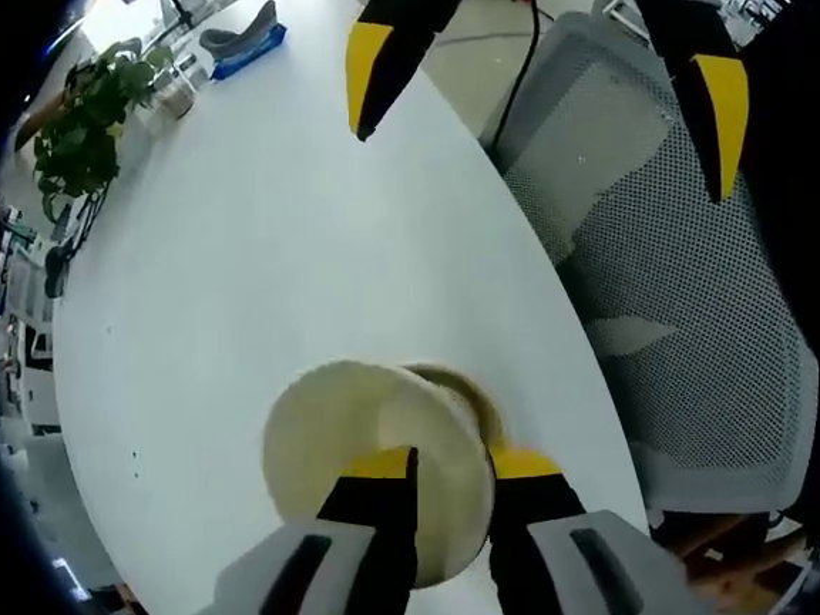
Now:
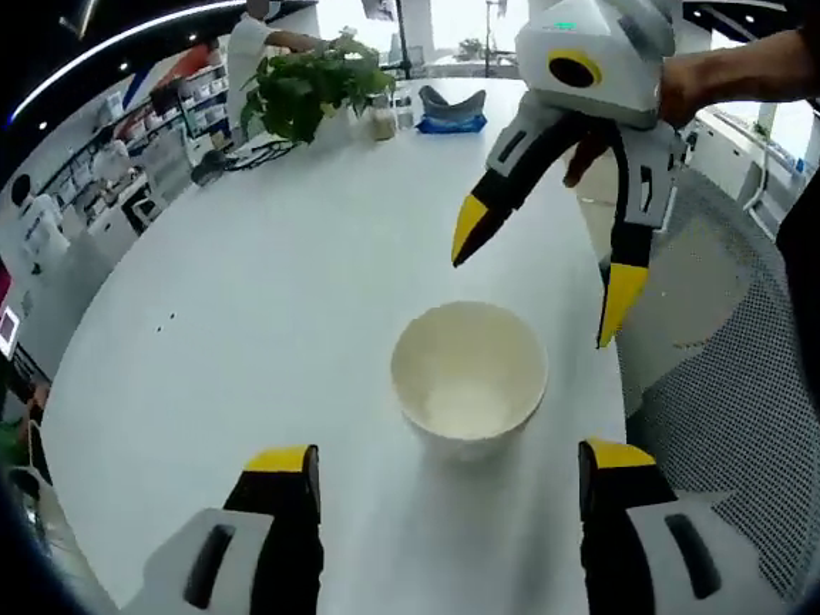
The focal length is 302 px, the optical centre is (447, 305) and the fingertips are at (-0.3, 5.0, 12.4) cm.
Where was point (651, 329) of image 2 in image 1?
[566, 187]
